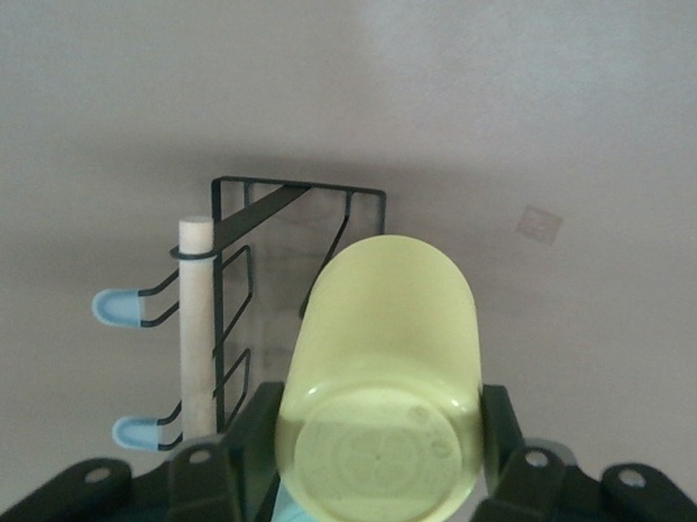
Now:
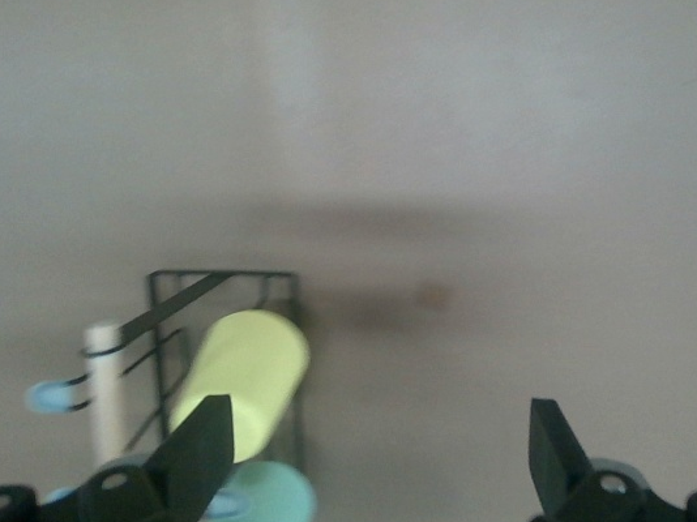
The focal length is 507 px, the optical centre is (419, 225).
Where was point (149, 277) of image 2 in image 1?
[212, 183]
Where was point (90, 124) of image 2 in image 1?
out of view
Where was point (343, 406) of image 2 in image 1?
hidden
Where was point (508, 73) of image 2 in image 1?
out of view
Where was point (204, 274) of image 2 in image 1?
[277, 185]
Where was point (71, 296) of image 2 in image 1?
[120, 202]
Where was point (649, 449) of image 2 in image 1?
out of view
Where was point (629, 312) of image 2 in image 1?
out of view
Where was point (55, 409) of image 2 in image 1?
[125, 323]
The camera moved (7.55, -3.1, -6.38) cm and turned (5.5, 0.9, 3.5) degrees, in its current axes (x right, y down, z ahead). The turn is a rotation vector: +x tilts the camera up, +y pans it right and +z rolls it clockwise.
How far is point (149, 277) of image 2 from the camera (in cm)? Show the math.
Same point in image 1: (212, 183)
Lens distortion: small
Without the rotation = (212, 183) rotated by (-5.5, -0.9, -3.5) degrees = (202, 245)
Shift in x = 202 - 149 = 53 px
Pixels from centre = 202 - 419 = -217 px
Depth = (focal length * move right - pixels from centre * move ahead) / shift = (507 * 7.55 - (-217) * (-6.38)) / 53 = (3827.85 - 1384.46) / 53 = 2443.39 / 53 = 46.1 cm
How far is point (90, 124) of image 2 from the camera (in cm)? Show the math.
Same point in image 1: out of view, so can't triangulate
Depth ≈ 43.4 cm
